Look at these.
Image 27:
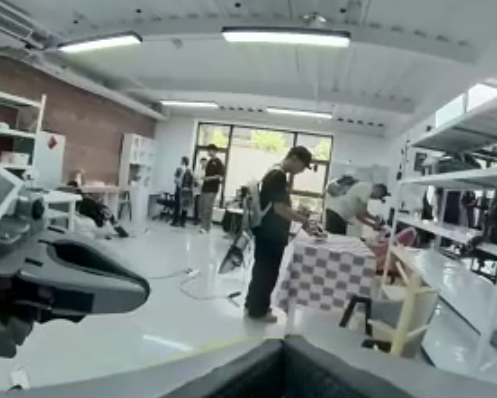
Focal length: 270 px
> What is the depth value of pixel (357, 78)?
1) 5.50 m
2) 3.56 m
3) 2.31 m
2
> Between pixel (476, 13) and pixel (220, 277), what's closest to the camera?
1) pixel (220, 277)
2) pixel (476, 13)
2
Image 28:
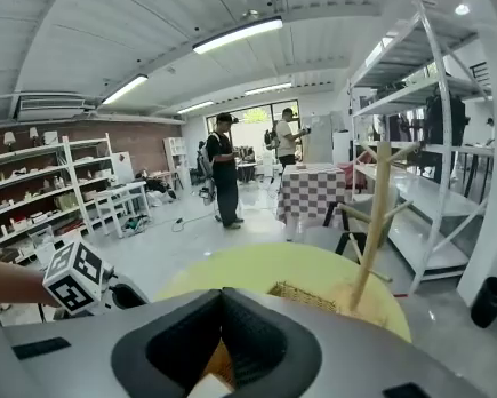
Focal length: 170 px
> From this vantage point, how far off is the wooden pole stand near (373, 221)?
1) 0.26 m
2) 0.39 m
1
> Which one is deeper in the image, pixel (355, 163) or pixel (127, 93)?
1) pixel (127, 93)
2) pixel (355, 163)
1
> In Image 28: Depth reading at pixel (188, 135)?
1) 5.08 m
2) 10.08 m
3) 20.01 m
1
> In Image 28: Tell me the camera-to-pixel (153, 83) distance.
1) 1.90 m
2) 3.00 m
2
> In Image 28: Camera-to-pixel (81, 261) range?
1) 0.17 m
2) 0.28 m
1
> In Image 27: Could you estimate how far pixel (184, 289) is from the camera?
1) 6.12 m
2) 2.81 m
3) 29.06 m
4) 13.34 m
2
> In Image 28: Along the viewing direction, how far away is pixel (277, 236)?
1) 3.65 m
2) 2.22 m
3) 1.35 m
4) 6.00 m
2
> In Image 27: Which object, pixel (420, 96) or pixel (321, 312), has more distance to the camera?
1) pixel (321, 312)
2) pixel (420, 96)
2
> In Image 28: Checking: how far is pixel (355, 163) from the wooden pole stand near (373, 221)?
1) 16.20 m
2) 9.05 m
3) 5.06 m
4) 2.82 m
4
